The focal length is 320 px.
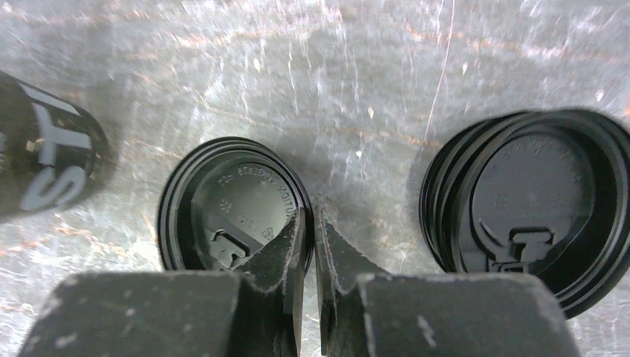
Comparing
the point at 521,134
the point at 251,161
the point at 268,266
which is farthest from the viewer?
the point at 251,161

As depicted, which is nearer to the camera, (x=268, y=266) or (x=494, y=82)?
(x=268, y=266)

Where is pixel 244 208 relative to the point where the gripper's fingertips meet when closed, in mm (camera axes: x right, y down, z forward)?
(-35, -1, 21)

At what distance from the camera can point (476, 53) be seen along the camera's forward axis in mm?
179

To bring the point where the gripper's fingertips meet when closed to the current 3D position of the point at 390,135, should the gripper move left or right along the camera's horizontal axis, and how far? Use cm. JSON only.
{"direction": "right", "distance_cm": 4.5}

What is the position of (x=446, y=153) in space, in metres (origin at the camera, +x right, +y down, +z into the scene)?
(0.061, -0.012, 0.146)

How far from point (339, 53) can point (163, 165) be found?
124 mm

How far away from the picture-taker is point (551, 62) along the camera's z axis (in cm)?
17.5

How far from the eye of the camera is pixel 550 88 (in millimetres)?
175

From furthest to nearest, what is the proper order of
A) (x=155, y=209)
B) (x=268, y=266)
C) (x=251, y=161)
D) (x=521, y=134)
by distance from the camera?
(x=155, y=209)
(x=251, y=161)
(x=521, y=134)
(x=268, y=266)

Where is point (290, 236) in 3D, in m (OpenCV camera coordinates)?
(-0.008, 0.019, 0.106)

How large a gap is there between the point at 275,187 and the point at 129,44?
132 mm

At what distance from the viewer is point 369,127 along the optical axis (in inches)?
7.20

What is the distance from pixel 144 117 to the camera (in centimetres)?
19.5

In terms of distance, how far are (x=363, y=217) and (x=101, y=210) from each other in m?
0.159

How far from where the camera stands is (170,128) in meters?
0.193

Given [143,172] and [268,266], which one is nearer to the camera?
[268,266]

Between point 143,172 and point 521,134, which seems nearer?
point 521,134

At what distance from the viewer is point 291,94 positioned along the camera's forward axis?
0.187 meters

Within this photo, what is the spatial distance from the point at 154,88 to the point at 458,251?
0.189 m

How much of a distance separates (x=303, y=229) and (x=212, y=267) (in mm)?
81

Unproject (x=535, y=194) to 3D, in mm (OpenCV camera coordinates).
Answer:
(99, 7, 142)

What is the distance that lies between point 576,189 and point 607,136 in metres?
0.026

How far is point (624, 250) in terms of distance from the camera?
0.139 meters

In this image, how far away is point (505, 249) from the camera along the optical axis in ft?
0.467

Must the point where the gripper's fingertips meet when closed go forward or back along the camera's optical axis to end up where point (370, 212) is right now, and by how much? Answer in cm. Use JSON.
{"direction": "forward", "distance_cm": 3.2}

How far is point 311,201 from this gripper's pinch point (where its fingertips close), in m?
0.035
